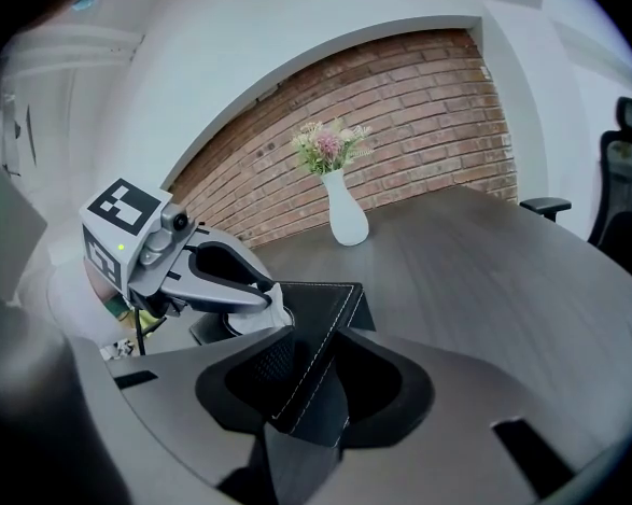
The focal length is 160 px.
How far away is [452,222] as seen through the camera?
326 millimetres

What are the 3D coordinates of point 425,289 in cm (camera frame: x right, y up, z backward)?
(16.7, -5.7, -21.7)

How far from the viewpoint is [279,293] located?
16.2 cm

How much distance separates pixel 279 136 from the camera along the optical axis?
63.7cm

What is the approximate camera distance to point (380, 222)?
0.516 m

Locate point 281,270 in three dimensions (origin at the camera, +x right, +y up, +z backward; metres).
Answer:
(-0.109, -0.058, -0.508)

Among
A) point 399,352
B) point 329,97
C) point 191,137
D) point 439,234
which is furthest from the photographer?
point 191,137

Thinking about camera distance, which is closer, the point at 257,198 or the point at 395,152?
the point at 395,152

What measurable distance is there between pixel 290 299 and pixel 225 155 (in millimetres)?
954

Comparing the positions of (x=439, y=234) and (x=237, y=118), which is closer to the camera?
(x=439, y=234)

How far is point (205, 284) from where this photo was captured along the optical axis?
13.3 centimetres

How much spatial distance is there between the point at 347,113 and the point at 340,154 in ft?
1.261

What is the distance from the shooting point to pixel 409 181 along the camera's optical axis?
1.931ft

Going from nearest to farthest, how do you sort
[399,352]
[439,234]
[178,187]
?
[399,352] → [439,234] → [178,187]

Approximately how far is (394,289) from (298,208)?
2.111 feet

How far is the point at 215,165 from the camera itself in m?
0.785

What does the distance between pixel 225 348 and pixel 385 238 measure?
0.420 meters

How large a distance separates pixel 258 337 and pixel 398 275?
26.0cm

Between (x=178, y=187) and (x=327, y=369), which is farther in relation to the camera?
(x=178, y=187)

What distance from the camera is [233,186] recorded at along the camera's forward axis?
82.5 cm

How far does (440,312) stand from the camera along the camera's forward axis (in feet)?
0.568

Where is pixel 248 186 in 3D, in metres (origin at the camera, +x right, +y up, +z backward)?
(-0.367, 0.352, -0.801)

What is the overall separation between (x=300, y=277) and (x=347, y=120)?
63.7 centimetres
